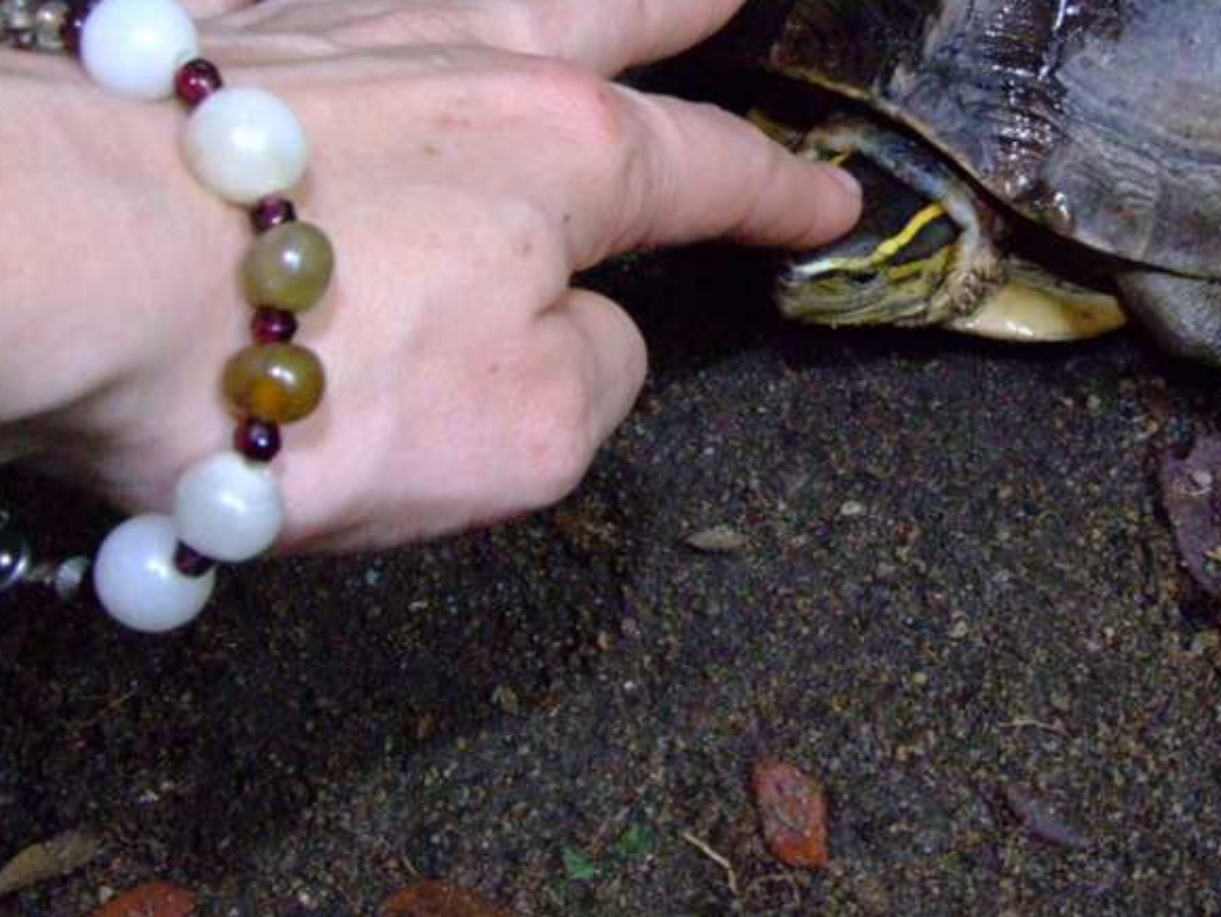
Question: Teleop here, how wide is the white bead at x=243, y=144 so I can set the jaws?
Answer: 1.7 centimetres

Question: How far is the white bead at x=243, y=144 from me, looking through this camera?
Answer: 27.4 centimetres

